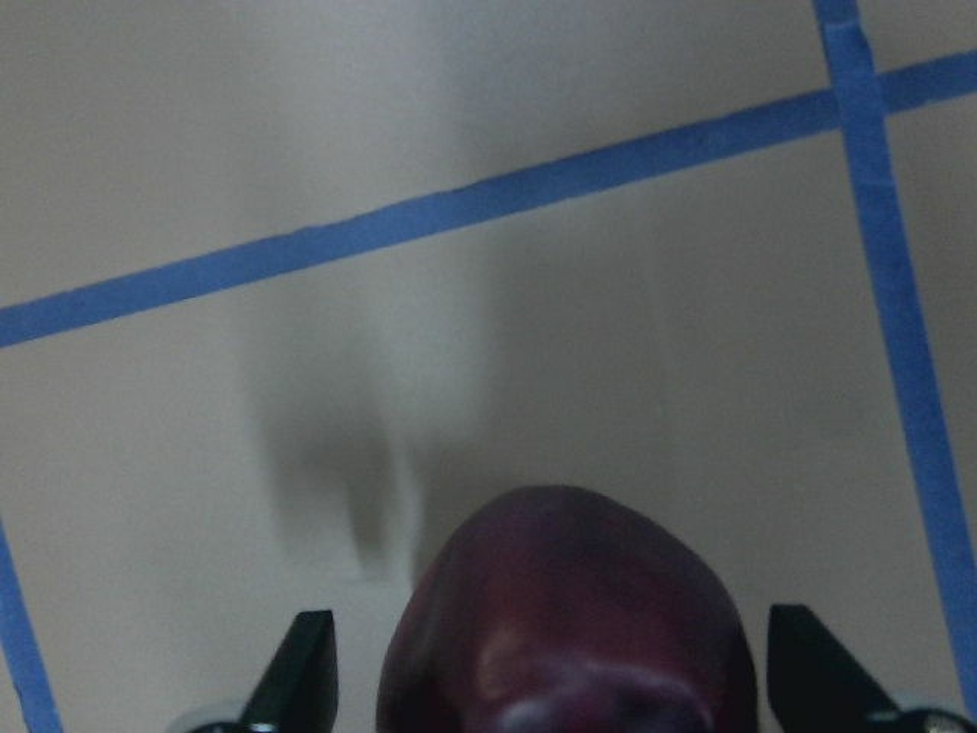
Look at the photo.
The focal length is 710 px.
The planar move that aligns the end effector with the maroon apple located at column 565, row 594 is 0.1 inches right and 0.6 inches up.
